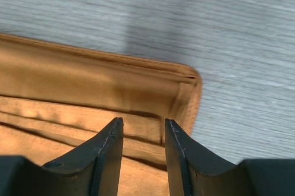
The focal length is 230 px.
(1) Estimate the distance between the fingertips and the flat napkin at (45, 74). Report lengths in cm. No need to be exact.
Solution: roughly 8 centimeters
